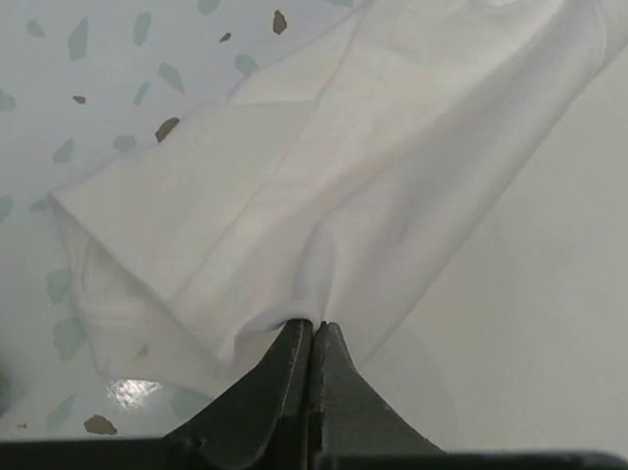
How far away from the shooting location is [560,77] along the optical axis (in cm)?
23.0

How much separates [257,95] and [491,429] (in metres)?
0.167

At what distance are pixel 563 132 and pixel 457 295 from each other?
0.278ft

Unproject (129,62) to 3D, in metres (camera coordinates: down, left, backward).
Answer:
(-0.071, 0.076, -0.233)

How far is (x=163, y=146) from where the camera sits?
0.228m

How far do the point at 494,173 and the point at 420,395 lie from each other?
3.78 inches

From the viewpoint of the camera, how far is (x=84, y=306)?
0.220 meters

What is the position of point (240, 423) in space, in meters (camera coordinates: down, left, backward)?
(0.028, 0.011, -0.081)

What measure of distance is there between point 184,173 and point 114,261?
0.146 feet

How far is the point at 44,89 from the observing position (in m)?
0.231

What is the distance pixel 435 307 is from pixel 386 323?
0.079 ft

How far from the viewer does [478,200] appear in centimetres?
22.4

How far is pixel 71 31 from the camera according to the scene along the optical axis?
0.234 m

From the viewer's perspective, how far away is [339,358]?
112 mm

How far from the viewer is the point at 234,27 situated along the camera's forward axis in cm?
23.5

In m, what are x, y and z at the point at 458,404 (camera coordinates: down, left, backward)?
(0.068, -0.058, -0.219)

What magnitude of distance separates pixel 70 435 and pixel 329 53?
0.185m

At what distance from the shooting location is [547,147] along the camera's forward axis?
0.231m
